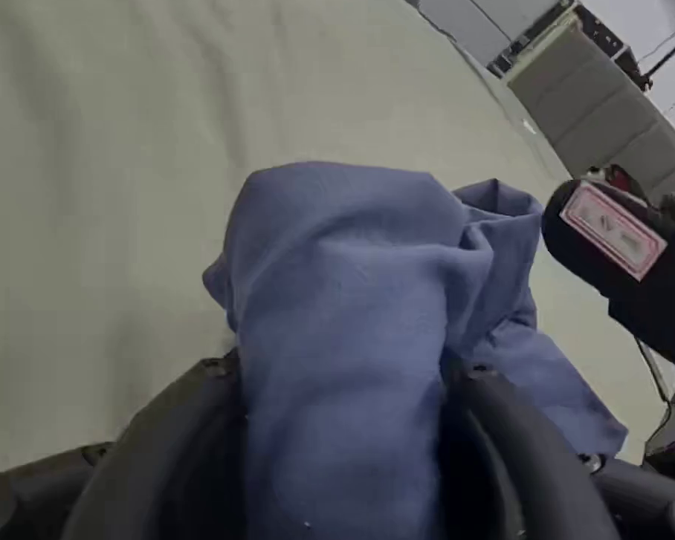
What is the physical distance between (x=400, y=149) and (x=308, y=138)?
127 mm

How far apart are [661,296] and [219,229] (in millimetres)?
187

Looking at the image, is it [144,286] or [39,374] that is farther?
[144,286]

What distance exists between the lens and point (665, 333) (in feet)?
0.428

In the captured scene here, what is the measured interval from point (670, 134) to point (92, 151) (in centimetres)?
133.5

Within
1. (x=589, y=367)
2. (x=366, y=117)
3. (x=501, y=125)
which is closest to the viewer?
(x=366, y=117)

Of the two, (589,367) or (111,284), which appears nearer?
(111,284)

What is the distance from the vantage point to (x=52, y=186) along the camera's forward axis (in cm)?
14.1

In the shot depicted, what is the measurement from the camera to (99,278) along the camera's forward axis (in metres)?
0.141

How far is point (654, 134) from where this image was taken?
0.955m

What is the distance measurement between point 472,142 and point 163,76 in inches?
18.76

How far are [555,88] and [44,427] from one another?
1.509m

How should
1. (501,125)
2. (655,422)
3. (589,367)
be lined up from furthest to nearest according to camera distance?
1. (501,125)
2. (655,422)
3. (589,367)

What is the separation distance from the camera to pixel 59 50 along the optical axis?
0.543 feet

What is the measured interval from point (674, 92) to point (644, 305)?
775.4 cm

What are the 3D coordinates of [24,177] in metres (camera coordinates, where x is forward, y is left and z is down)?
(0.133, 0.122, -0.029)

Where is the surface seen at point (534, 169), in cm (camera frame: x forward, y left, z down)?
(78.8, -40.4, -19.1)

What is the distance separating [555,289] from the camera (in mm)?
486

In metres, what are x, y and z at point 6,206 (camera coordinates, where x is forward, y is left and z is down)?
(0.124, 0.121, -0.016)

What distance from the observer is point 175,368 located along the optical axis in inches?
5.78

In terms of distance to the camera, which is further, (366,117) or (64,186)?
(366,117)

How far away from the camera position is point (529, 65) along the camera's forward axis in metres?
1.277

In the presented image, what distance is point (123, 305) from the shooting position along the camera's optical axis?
0.471ft
